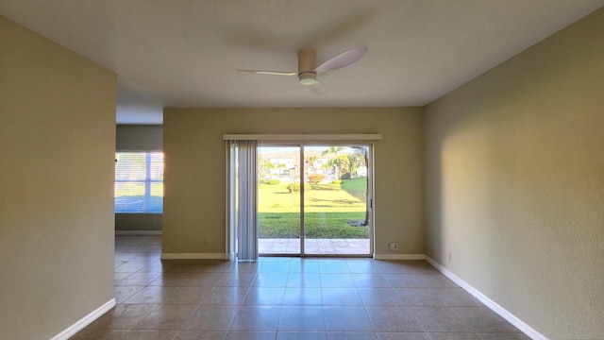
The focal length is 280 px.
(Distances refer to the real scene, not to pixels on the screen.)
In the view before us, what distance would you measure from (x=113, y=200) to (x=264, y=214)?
2.25 meters

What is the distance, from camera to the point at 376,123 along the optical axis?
4539mm

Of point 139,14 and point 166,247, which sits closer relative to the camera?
point 139,14

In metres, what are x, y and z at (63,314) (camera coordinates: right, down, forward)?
(-2.05, 1.25, 2.38)

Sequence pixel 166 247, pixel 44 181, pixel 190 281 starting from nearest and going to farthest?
pixel 44 181, pixel 190 281, pixel 166 247

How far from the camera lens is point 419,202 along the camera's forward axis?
4512 mm

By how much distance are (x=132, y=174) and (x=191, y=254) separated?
10.5 ft

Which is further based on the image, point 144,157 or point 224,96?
point 144,157

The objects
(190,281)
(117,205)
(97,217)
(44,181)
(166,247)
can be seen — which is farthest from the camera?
(117,205)

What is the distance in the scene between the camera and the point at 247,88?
3494mm

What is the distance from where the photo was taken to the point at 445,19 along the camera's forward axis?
1.95 metres

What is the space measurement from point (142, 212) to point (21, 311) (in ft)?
15.5

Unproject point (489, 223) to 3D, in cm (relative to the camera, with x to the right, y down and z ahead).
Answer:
(196, 56, 289)

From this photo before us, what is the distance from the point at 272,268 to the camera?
406cm

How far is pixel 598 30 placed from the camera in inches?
71.9

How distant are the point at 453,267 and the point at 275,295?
234 cm

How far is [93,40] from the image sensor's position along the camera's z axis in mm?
2268

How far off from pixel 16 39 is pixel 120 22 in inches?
30.4

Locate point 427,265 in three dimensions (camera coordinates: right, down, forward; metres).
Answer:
(1.91, 1.46, 4.19)

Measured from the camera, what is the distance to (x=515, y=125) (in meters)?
2.54

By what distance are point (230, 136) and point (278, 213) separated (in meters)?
1.51

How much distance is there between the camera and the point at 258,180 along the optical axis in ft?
15.1

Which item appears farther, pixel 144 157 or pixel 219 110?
pixel 144 157
